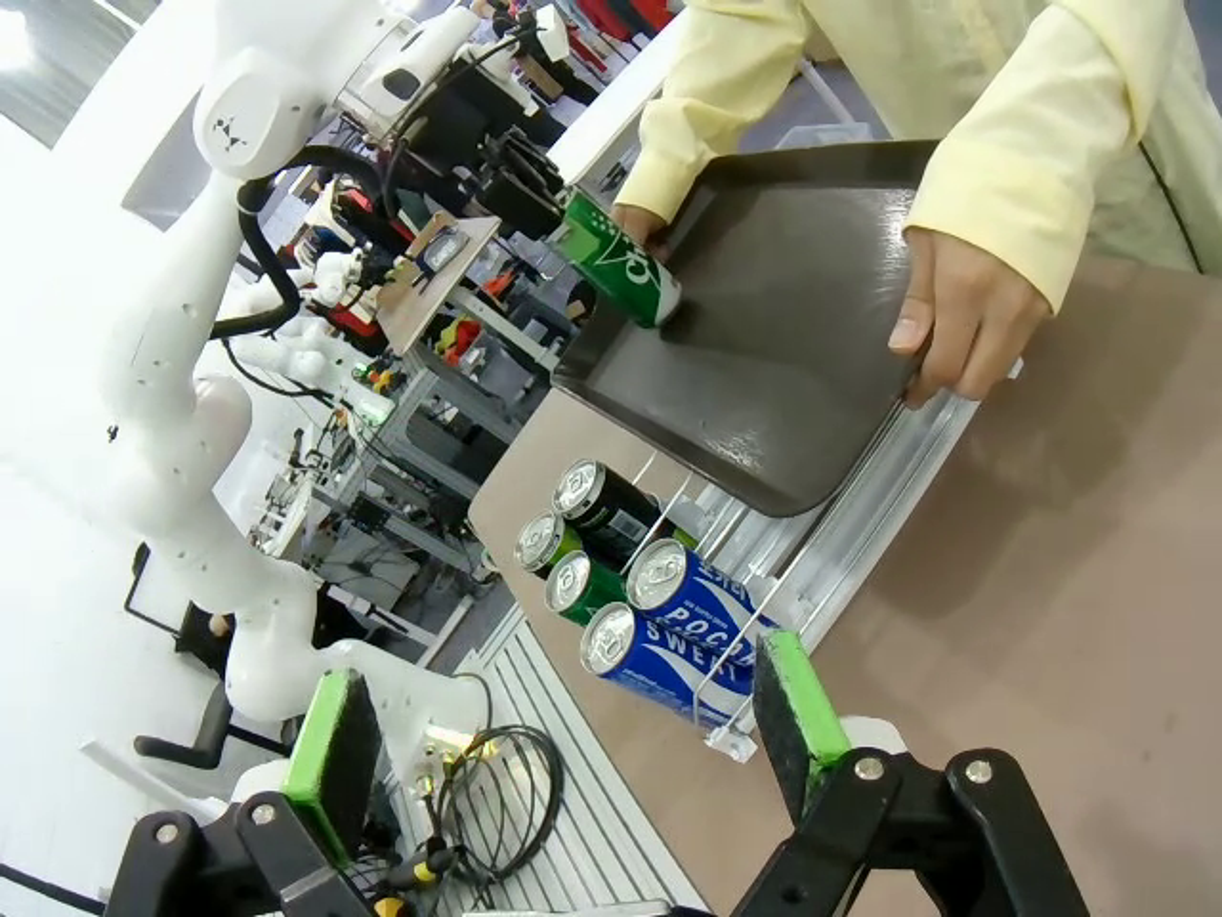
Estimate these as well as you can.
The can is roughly 5.0 centimetres across.
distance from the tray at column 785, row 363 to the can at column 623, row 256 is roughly 15.9 centimetres
